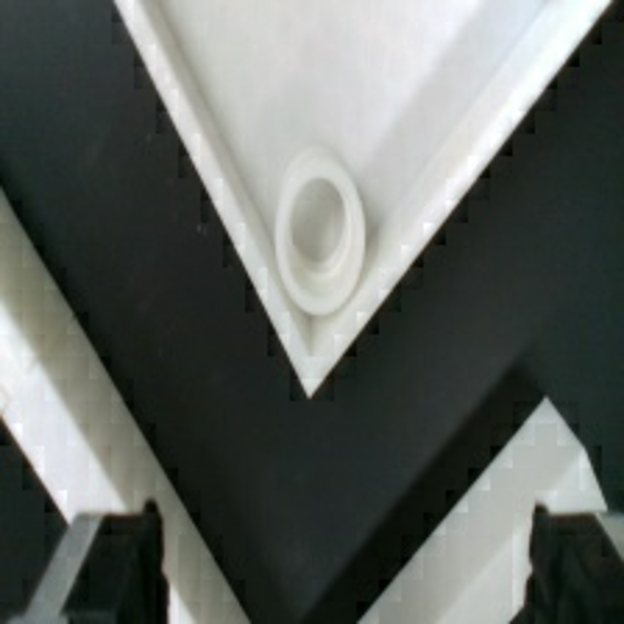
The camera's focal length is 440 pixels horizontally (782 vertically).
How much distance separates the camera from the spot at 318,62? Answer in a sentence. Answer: The estimated depth of the spot at 318,62 from the camera is 17.4 centimetres.
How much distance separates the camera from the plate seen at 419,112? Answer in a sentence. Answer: The estimated depth of the plate seen at 419,112 from the camera is 17.8 centimetres.
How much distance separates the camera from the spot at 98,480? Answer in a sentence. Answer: The estimated depth of the spot at 98,480 from the camera is 17.3 centimetres.
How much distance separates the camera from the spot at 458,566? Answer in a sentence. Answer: The estimated depth of the spot at 458,566 from the camera is 18.9 centimetres.
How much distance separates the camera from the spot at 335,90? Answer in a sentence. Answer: The estimated depth of the spot at 335,90 from the camera is 17.6 centimetres.
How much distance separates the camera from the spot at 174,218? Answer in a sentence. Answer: The estimated depth of the spot at 174,218 from the camera is 18.4 centimetres.
